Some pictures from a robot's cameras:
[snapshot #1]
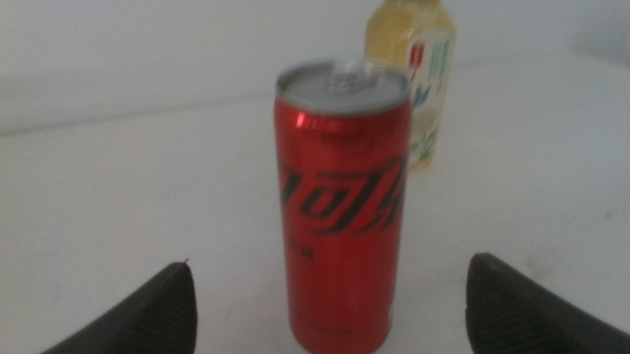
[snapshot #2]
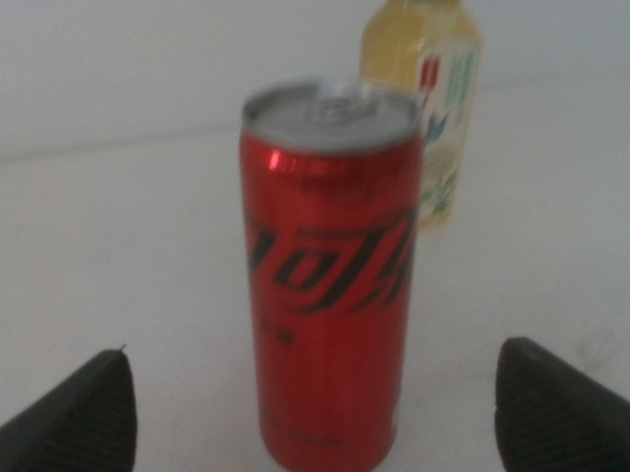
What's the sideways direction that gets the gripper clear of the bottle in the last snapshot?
left
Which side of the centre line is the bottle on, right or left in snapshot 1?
right
